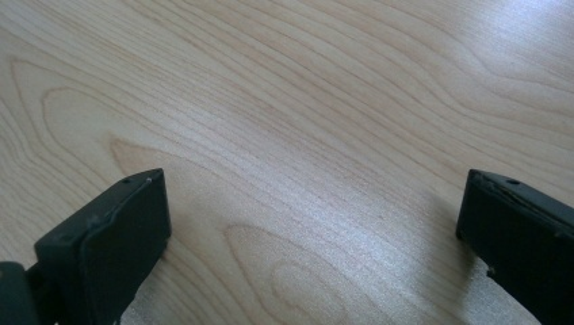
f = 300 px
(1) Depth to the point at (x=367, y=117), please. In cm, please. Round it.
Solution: about 12 cm
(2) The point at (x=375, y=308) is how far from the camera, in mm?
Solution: about 86 mm
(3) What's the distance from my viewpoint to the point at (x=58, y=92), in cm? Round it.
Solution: about 12 cm
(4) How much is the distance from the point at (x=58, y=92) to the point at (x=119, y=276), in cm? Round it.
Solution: about 10 cm
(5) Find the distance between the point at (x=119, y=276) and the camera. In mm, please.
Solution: about 62 mm
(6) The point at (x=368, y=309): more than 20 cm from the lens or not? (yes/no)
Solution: no
